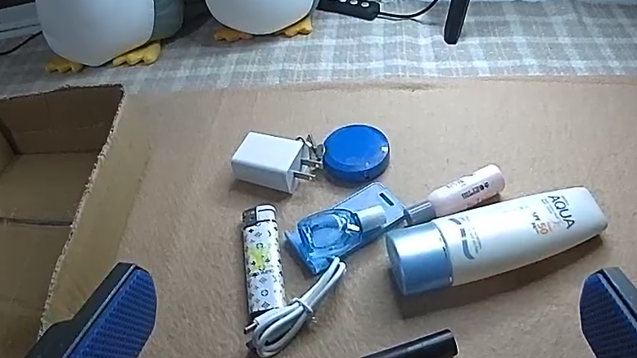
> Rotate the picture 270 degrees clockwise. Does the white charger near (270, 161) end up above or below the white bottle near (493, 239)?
Below.
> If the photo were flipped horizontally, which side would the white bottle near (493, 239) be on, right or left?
Left.
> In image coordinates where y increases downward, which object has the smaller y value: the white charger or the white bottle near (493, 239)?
The white charger.
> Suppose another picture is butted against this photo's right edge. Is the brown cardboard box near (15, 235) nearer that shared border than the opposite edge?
No.
